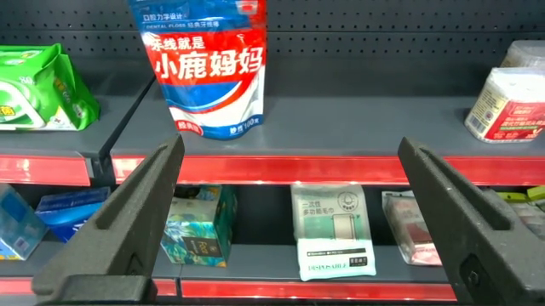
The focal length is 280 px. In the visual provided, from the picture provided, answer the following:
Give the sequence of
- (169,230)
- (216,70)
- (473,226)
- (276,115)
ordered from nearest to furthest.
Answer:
(473,226) → (216,70) → (276,115) → (169,230)

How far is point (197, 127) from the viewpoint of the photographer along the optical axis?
36.9 centimetres

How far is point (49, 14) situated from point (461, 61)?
802mm

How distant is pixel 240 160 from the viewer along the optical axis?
1.148ft

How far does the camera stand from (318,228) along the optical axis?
63.3cm

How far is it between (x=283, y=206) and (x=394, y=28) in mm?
488

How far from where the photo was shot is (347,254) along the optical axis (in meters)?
0.613

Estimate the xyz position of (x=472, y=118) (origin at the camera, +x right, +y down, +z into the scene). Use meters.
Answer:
(0.282, -0.058, 0.385)

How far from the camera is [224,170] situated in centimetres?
35.3

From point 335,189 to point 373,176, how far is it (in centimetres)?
33.1

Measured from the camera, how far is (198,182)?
358 mm

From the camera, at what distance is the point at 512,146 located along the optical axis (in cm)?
36.3

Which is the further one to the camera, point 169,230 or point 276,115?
point 169,230

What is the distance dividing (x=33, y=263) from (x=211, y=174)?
70.2 centimetres

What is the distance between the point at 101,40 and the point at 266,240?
1.844 feet

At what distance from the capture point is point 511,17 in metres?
0.522

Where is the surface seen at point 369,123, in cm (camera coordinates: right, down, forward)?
(14.2, -5.2, 40.1)

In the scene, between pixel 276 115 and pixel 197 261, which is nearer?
pixel 276 115

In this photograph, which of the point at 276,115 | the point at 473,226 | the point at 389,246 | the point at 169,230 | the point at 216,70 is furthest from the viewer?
the point at 389,246

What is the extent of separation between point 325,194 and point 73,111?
0.519 metres

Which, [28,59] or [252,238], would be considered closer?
[28,59]

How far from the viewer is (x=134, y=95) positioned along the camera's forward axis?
0.454 metres

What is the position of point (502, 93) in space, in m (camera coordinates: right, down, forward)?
(0.284, -0.081, 0.336)
